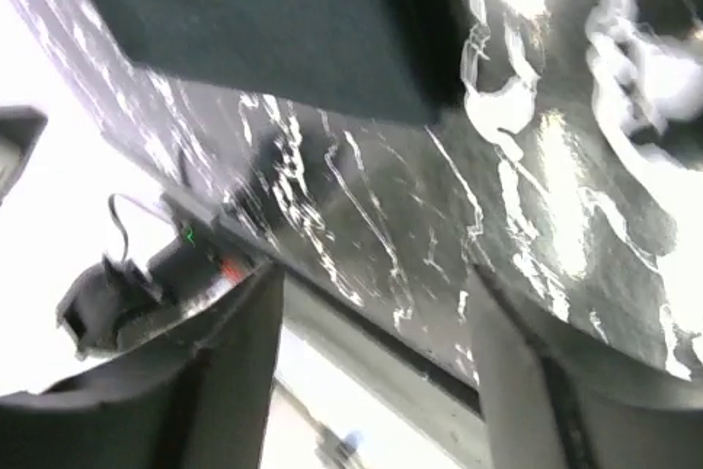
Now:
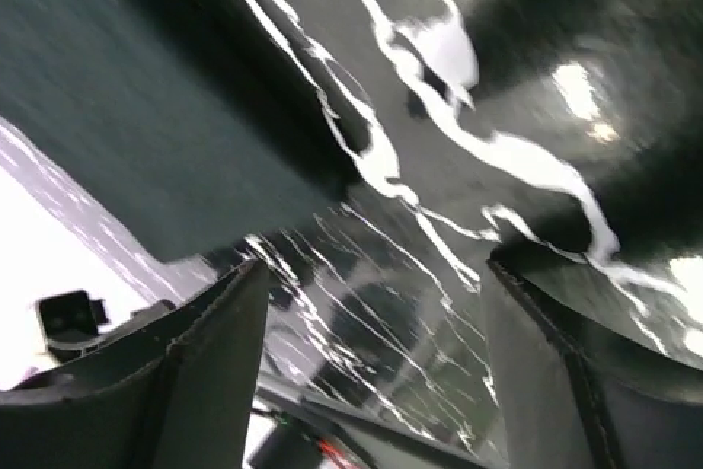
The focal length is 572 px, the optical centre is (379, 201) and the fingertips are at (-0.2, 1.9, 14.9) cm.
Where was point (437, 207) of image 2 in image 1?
[536, 172]
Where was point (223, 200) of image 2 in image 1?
[276, 56]
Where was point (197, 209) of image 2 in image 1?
[230, 47]
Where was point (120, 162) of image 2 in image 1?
out of view
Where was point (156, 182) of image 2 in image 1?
[189, 3]
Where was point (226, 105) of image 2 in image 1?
[379, 1]
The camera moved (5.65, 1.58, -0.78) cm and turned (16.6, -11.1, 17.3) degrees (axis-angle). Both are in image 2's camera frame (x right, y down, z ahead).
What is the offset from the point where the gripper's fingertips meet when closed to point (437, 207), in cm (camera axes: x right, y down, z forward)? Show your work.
Same point in image 1: (536, 172)
Lens distortion: small
Without the rotation = (536, 172) rotated by (-16.6, 11.1, -17.3) degrees = (675, 274)
Disparity in x = 675 - 437 = 238 px
Pixels from centre = 675 - 379 = 296 px
Depth = (focal length × move right - pixels from centre × move ahead) / disparity = (572 × 5.65 - 296 × (-0.78)) / 238 = (3231.8 - (-230.88)) / 238 = 3462.68 / 238 = 14.5 cm
Right of the camera = (x - centre x) × depth / focal length = (437 - 379) × 14.5 / 572 = 1.5 cm
Down from the camera = (y - centre y) × depth / focal length = (207 - 201) × 14.5 / 572 = 0.2 cm
Offset = (right, down, depth) - fingertips = (1.5, 0.2, 14.5) - (-0.2, 1.9, 14.9) = (1.7, -1.7, -0.4) cm
Is that point where the fingertips would close? maybe
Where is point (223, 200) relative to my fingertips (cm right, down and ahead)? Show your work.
Same point in image 1: (276, 56)
Lens distortion: small
Without the rotation = (276, 56) rotated by (-16.6, 11.1, -17.3) degrees = (376, 243)
Disparity in x = 376 - 223 = 153 px
Pixels from centre = 376 - 379 = -3 px
Depth = (focal length × move right - pixels from centre × move ahead) / disparity = (572 × 5.65 - (-3) × (-0.78)) / 153 = (3231.8 - 2.34) / 153 = 3229.46 / 153 = 21.1 cm
Right of the camera = (x - centre x) × depth / focal length = (223 - 379) × 21.1 / 572 = -5.8 cm
Down from the camera = (y - centre y) × depth / focal length = (200 - 201) × 21.1 / 572 = 0.0 cm
Offset = (right, down, depth) - fingertips = (-5.8, 0.0, 21.1) - (-0.2, 1.9, 14.9) = (-5.6, -1.9, 6.2) cm
Is that point where the fingertips would close? no
